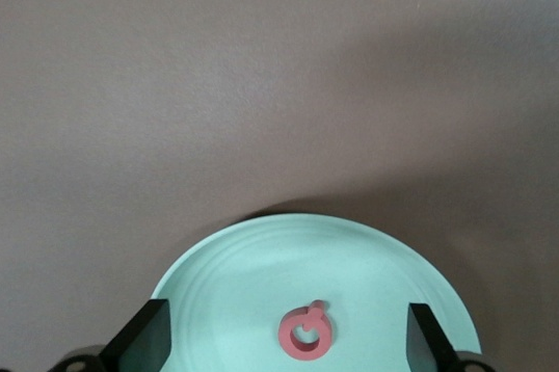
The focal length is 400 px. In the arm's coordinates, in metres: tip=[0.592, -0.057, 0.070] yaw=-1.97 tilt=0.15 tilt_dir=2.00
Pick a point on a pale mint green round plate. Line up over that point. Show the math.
Pale mint green round plate: pixel (218, 282)
Going straight down, the gripper lands at: (310, 252)
Error right in the image ≈ -0.057 m
Error up in the image ≈ -0.021 m
Image right, in the arm's axes = (cos(yaw), sin(yaw)) = (cos(-1.97), sin(-1.97)) = (-0.389, -0.921)
Image up, in the arm's axes = (-sin(yaw), cos(yaw)) = (0.921, -0.389)
Move = error right × image right + error up × image up = -0.057 × (-0.389, -0.921) + (-0.021) × (0.921, -0.389) = (0.003, 0.061) m
New position = tip + move = (0.592, -0.057) + (0.003, 0.061) = (0.595, 0.004) m
Length of the move = √(0.003² + 0.061²) = 0.061 m
Lined up before the move (within 0.02 m)? 0.061 ≥ 0.02, so no
